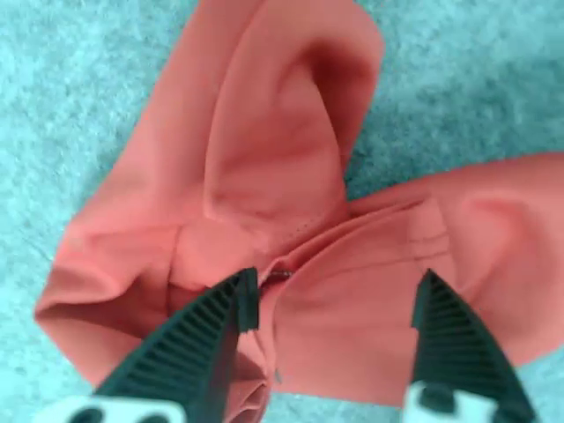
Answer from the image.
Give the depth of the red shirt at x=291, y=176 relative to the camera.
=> 6.0 inches
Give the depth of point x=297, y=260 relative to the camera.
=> 6.2 inches
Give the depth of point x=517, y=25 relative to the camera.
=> 6.3 inches
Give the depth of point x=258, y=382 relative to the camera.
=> 7.0 inches
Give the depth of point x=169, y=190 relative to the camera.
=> 6.2 inches
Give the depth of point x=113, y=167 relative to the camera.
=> 6.6 inches
